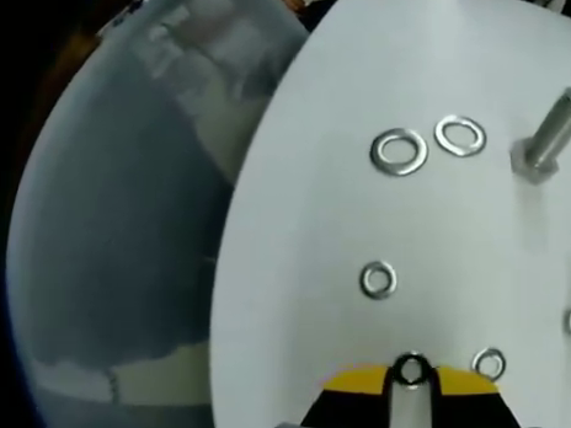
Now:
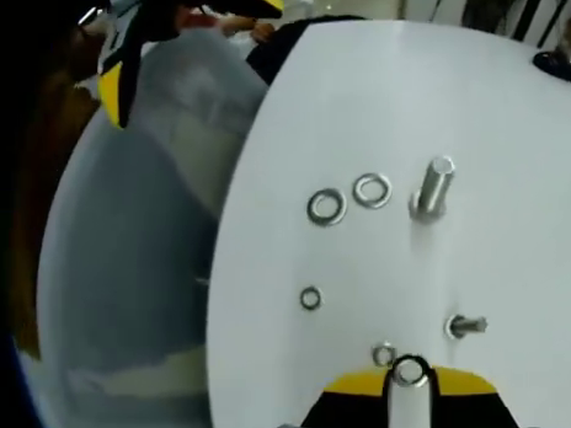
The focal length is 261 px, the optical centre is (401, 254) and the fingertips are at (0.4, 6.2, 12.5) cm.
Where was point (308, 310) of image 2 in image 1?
[369, 296]
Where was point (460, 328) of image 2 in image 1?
out of view
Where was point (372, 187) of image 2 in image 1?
[460, 131]
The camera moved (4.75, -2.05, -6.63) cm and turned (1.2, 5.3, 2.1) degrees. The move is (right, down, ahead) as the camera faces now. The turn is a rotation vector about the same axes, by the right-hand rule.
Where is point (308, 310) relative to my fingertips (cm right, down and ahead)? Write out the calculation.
Match in image 1: (369, 296)
Lens distortion: too large to triangulate
Depth ~ 19.7 cm
Right of the camera ~ -7.5 cm
Down from the camera ~ 4.5 cm
From the fingertips = (right, down, depth) - fingertips = (-7.5, 4.5, 19.7) - (0.4, 6.2, 12.5) = (-7.9, -1.7, 7.2) cm
Would closing now pinch that exact spot? no
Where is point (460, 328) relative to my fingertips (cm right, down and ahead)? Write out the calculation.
Match in image 1: out of view, so can't triangulate
Depth ~ 17.9 cm
Right of the camera ~ 4.3 cm
Down from the camera ~ 5.4 cm
From the fingertips = (right, down, depth) - fingertips = (4.3, 5.4, 17.9) - (0.4, 6.2, 12.5) = (3.9, -0.8, 5.4) cm
Would closing now pinch that exact spot? no
